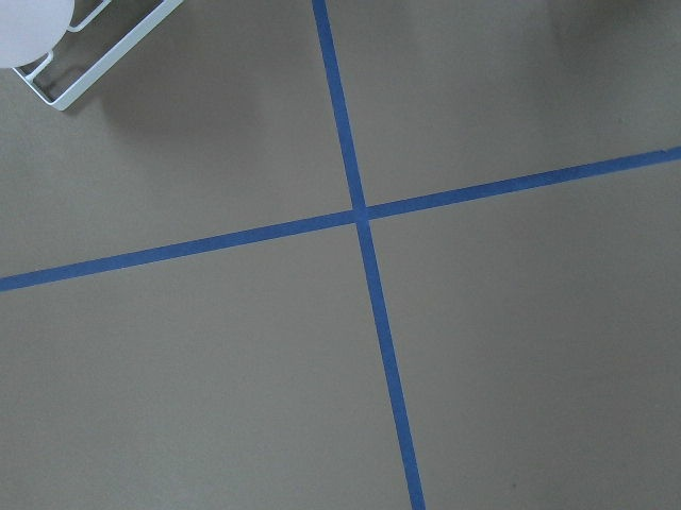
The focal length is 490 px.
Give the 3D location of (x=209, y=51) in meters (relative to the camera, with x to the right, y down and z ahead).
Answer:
(-0.098, -0.154, 0.369)

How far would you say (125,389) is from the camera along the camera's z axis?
365 millimetres

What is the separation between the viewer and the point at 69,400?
365mm

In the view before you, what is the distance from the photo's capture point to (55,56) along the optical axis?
366mm

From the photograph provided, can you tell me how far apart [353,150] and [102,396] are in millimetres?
261

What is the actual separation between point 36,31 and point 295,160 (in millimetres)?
174

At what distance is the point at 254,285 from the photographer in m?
0.367

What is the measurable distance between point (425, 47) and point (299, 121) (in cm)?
10.9

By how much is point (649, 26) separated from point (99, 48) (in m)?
0.412

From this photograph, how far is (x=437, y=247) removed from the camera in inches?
14.46

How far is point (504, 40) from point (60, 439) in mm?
444

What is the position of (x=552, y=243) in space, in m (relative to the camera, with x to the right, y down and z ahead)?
(0.157, -0.010, 0.367)

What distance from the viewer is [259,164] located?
1.208 ft

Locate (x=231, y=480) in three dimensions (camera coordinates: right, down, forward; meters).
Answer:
(-0.081, 0.164, 0.364)

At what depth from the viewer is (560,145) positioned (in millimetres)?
369

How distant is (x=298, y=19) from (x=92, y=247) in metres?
0.229

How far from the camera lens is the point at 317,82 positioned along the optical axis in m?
0.369

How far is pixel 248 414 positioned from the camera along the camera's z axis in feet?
1.198
